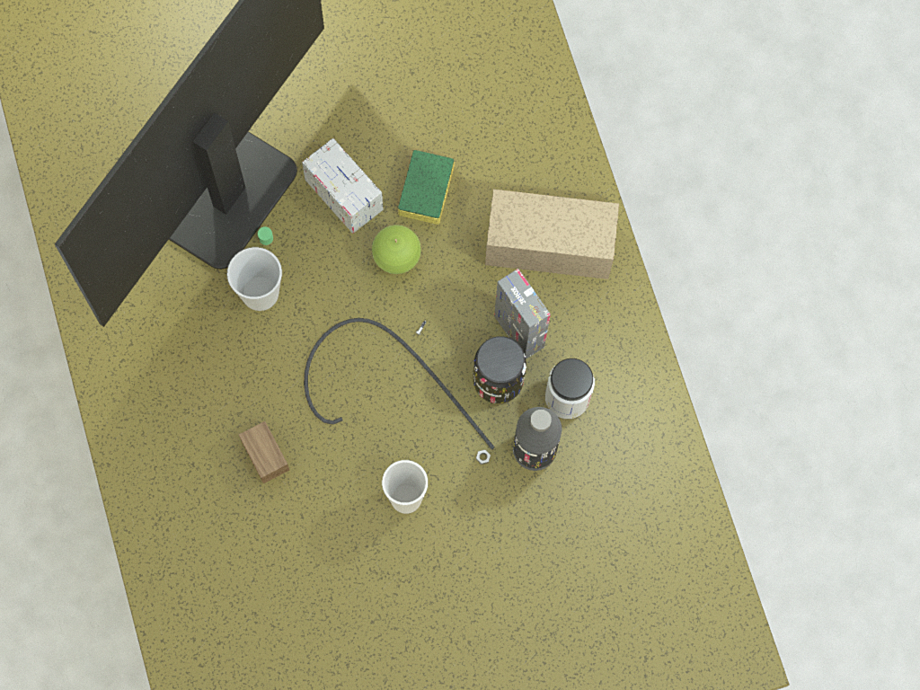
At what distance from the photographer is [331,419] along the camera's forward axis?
3.024 m

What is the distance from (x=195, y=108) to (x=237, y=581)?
716 millimetres

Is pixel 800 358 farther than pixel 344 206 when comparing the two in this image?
Yes

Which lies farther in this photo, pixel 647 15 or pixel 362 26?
pixel 647 15

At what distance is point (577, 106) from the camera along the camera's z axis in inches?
125.07

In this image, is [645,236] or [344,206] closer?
[344,206]

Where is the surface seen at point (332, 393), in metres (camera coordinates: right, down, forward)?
(-0.198, 0.076, 3.035)

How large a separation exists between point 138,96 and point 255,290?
387 mm

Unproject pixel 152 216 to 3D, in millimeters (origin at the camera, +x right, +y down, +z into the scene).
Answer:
(-454, -189, 2883)

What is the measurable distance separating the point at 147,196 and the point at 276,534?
553 millimetres

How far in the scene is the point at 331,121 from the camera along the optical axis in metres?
3.164

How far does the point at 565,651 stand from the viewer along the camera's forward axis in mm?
2926

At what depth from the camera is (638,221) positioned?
382.1 cm

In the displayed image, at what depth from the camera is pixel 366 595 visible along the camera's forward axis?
9.669 ft

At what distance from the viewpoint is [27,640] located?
3577 mm

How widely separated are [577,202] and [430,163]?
25.3cm

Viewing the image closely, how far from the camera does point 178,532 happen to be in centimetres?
297.1
